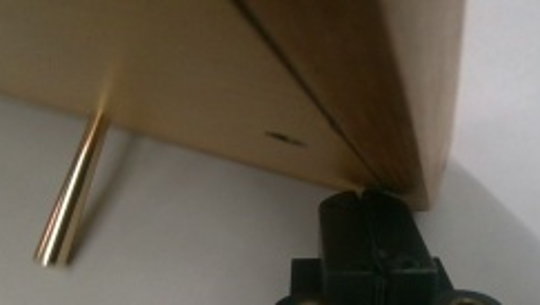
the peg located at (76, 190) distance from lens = 0.14 meters
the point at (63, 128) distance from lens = 0.16 meters
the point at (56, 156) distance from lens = 0.15 meters
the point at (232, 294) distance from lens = 0.12 meters
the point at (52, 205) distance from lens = 0.14 meters
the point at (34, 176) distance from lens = 0.15 meters
